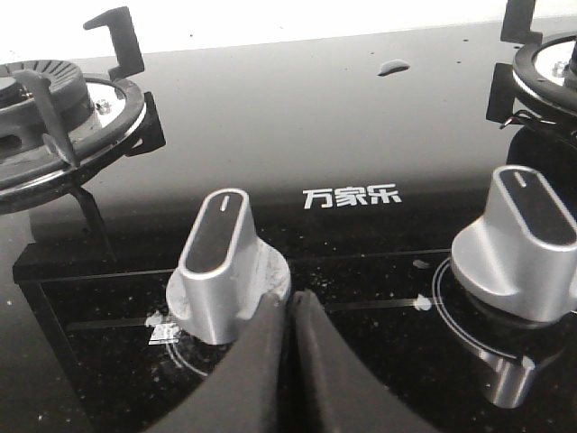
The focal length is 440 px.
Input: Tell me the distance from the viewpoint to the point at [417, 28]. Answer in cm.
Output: 49.9cm
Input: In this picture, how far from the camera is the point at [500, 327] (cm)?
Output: 15.3cm
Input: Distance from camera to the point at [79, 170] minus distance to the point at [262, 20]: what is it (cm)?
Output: -26.8cm
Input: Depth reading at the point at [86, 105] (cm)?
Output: 31.6cm
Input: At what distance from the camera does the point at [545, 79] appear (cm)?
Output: 29.6cm
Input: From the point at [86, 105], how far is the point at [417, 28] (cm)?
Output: 36.2cm
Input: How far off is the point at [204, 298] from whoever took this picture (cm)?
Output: 13.0cm
